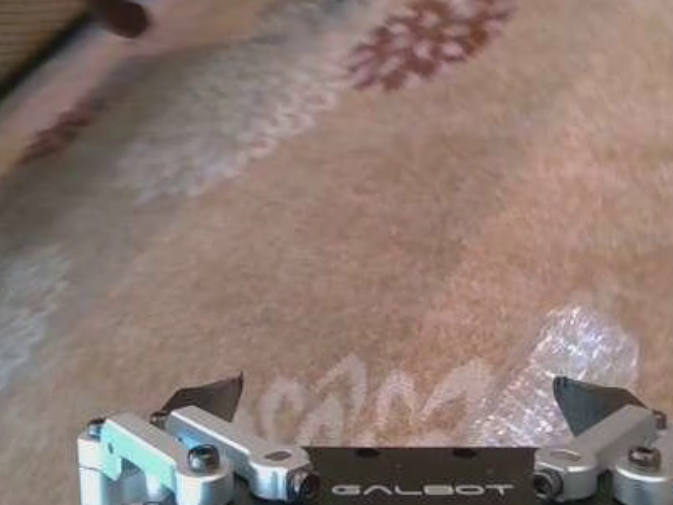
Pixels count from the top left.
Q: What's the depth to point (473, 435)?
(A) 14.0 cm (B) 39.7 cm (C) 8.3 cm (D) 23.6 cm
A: B
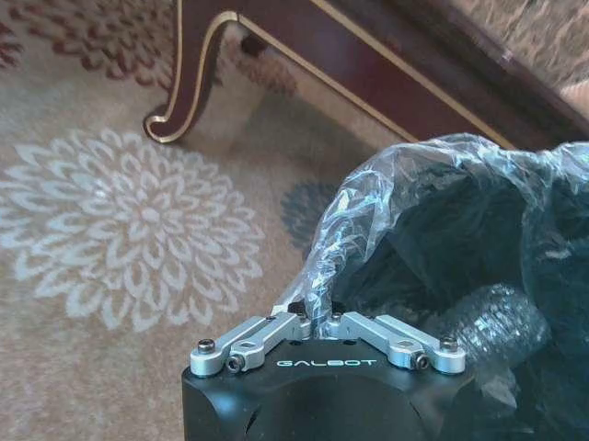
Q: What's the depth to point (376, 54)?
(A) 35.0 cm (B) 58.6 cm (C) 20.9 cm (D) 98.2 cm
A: B
